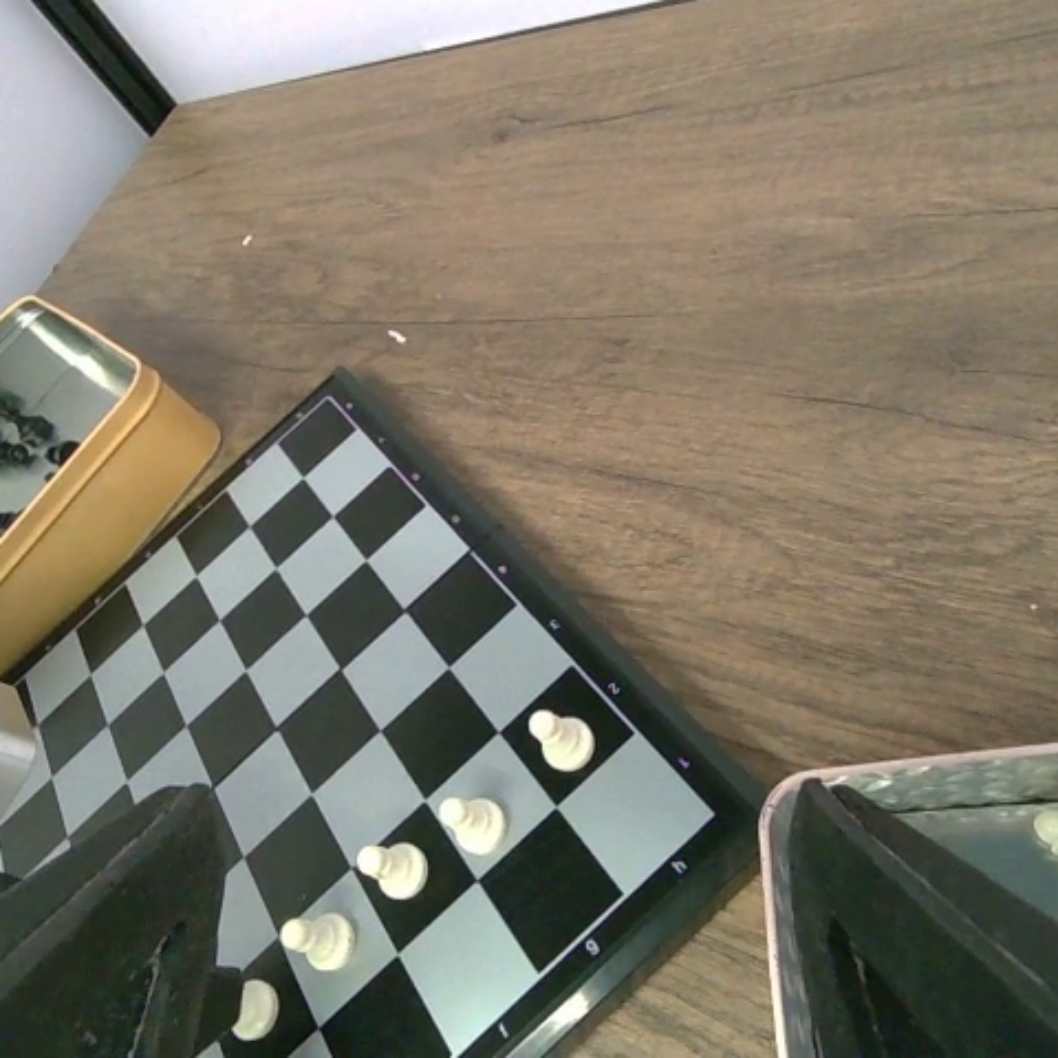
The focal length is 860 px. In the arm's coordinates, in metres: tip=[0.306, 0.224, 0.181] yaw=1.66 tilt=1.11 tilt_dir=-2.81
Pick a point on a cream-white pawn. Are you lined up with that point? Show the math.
Cream-white pawn: pixel (477, 821)
Spot straight below the gripper: (777, 1007)
Offset right in the picture ≈ -0.073 m
Offset up in the picture ≈ 0.049 m
Picture right, in the arm's axes = (cos(yaw), sin(yaw)) = (cos(1.66), sin(1.66)) = (-0.089, 0.996)
Picture up, in the arm's axes = (-sin(yaw), cos(yaw)) = (-0.996, -0.089)
Move = offset right × picture right + offset up × picture up = -0.073 × (-0.089, 0.996) + 0.049 × (-0.996, -0.089) = (-0.042, -0.077) m
New position = tip + move = (0.306, 0.224) + (-0.042, -0.077) = (0.264, 0.147) m
Distance to move = √((-0.042)² + (-0.077)²) = 0.088 m
Lined up (within 0.02 m)? 0.088 ≥ 0.02, so no
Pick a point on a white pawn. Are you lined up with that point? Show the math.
White pawn: pixel (397, 865)
Spot straight below the gripper: (777, 1007)
Offset right in the picture ≈ -0.099 m
Offset up in the picture ≈ 0.039 m
Picture right, in the arm's axes = (cos(yaw), sin(yaw)) = (cos(1.66), sin(1.66)) = (-0.089, 0.996)
Picture up, in the arm's axes = (-sin(yaw), cos(yaw)) = (-0.996, -0.089)
Move = offset right × picture right + offset up × picture up = -0.099 × (-0.089, 0.996) + 0.039 × (-0.996, -0.089) = (-0.030, -0.102) m
New position = tip + move = (0.306, 0.224) + (-0.030, -0.102) = (0.276, 0.122) m
Distance to move = √((-0.030)² + (-0.102)²) = 0.106 m
Lined up (within 0.02 m)? 0.106 ≥ 0.02, so no
